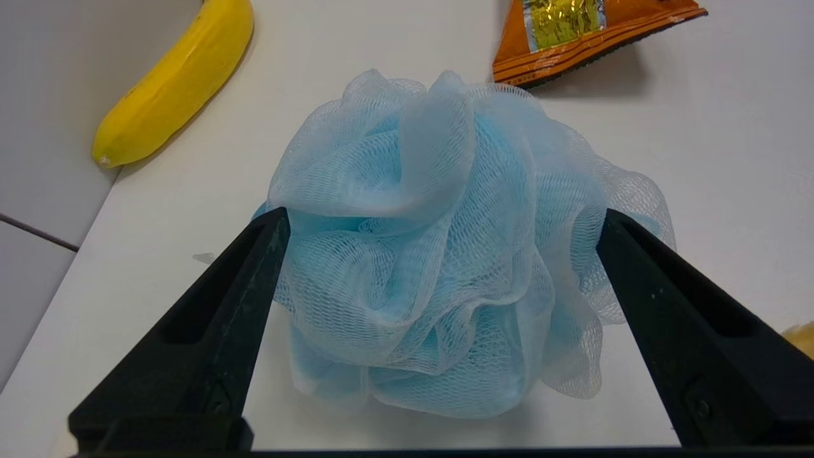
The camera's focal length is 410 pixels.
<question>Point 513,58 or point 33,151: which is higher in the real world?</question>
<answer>point 33,151</answer>
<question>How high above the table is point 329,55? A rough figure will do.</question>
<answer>0 cm</answer>
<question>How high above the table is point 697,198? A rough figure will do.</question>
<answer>0 cm</answer>
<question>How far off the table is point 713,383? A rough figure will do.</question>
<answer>12 cm</answer>
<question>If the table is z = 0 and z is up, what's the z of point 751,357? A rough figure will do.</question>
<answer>12 cm</answer>
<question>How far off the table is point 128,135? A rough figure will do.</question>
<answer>3 cm</answer>
